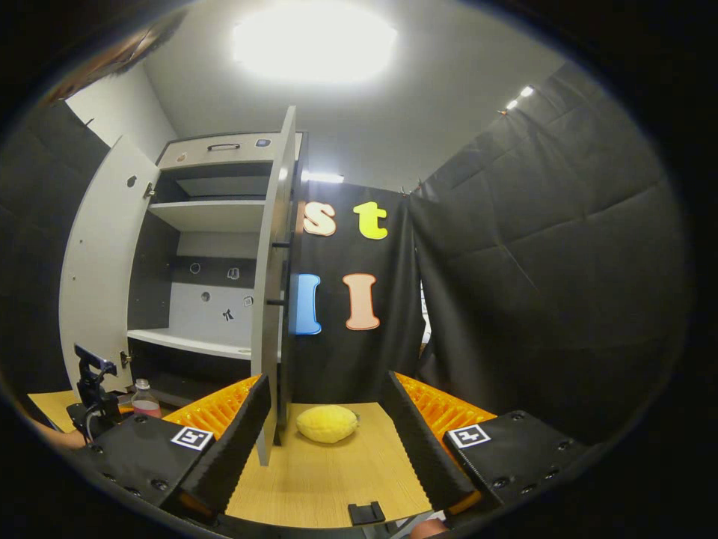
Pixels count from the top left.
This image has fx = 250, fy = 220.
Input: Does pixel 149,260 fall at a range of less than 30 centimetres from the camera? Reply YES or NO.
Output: NO.
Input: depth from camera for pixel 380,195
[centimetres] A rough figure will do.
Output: 145
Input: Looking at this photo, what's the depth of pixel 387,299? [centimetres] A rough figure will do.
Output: 119
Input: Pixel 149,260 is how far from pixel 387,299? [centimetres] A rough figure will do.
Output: 106
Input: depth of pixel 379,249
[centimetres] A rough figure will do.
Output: 129
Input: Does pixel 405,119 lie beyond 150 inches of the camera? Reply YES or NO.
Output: NO.
